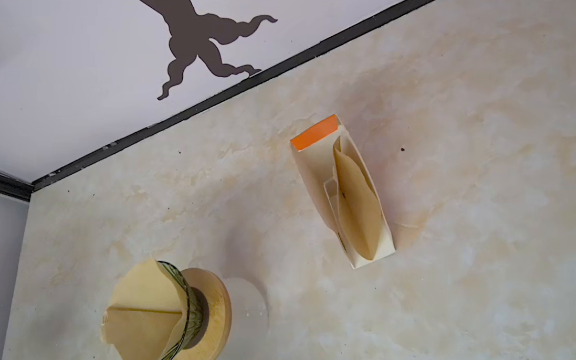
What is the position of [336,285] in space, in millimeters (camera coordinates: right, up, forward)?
(56, -116, 408)

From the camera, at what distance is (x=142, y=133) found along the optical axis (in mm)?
695

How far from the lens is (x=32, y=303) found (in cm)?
65.6

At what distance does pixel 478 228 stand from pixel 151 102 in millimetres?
559

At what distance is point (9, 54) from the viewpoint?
53.5cm

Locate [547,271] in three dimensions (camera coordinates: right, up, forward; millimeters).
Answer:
(236, -79, 328)

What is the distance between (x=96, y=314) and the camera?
0.570 meters

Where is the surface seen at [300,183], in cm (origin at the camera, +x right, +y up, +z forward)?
(1.5, -0.5, 47.7)

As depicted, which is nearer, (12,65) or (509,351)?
(509,351)

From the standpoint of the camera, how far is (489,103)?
40.3 cm

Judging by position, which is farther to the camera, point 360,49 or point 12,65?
point 12,65

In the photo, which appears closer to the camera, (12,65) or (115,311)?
(115,311)

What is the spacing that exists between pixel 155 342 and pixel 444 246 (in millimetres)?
308

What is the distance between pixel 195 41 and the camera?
55.7cm

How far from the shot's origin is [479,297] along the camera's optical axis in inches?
13.52

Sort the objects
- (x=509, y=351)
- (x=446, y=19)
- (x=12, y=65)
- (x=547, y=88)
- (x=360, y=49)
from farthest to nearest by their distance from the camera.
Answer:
(x=12, y=65) > (x=360, y=49) > (x=446, y=19) > (x=547, y=88) > (x=509, y=351)

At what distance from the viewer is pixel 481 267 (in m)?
0.351

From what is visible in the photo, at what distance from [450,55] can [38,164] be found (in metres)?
0.827

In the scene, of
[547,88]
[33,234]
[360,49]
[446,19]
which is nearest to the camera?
[547,88]

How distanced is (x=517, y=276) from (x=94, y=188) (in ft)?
2.280

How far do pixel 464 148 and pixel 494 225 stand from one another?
0.085m

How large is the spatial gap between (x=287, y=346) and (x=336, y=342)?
2.40 inches

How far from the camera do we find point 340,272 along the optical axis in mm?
412
